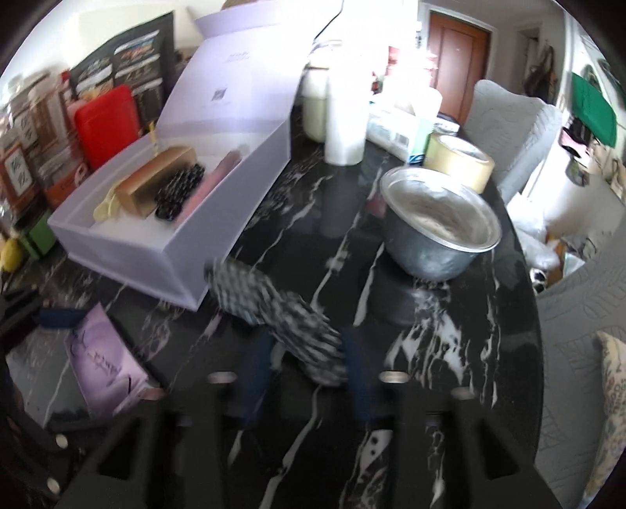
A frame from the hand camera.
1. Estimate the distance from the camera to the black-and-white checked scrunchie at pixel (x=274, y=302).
0.116 m.
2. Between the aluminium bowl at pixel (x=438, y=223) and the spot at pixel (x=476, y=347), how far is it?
0.115 m.
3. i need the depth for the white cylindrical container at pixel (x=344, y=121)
0.243 m.
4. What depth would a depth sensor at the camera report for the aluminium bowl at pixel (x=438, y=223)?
0.197 m.
